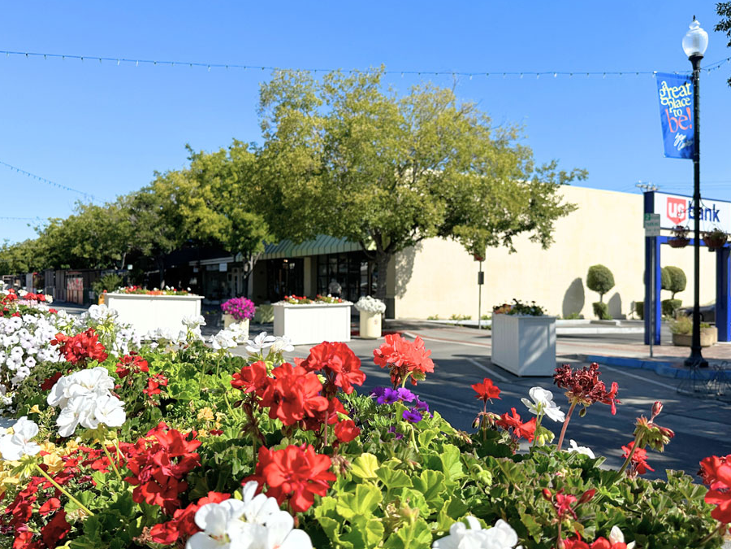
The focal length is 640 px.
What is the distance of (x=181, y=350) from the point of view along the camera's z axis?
15.2 feet

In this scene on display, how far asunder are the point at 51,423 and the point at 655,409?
328 centimetres

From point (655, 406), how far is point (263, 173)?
2134cm

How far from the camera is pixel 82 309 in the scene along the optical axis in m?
39.4

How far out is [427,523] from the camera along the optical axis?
1.62 meters

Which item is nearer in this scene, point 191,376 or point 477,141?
point 191,376

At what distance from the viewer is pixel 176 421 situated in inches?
131

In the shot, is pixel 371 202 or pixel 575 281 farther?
pixel 575 281

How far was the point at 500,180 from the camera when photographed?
72.6 ft

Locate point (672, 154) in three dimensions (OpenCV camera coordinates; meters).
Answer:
(6.38, -2.50, 13.36)

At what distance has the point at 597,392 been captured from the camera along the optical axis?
7.49 feet

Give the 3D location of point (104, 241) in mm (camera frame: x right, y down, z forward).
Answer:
(-19560, -2494, 47669)

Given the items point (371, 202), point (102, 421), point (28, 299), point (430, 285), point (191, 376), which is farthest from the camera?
point (430, 285)

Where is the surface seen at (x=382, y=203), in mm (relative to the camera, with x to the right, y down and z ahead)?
(538, -2289, 20707)

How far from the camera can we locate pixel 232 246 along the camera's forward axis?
1246 inches

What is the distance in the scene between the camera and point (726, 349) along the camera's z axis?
58.6 ft

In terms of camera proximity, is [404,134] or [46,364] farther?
[404,134]

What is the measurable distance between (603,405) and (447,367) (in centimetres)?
444

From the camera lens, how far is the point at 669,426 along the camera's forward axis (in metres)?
7.48

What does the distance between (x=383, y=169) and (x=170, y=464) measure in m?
19.4

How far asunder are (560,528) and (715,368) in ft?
42.6

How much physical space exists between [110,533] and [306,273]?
115 ft

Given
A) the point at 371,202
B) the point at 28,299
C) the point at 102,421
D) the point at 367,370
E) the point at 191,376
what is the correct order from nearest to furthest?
the point at 102,421, the point at 191,376, the point at 28,299, the point at 367,370, the point at 371,202
